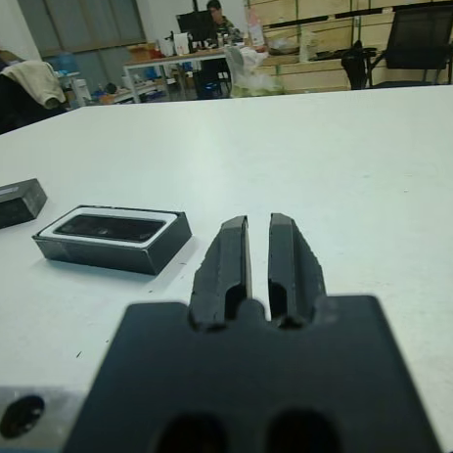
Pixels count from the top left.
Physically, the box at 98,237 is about 11.1 cm in length.
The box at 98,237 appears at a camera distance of 20.5 cm.
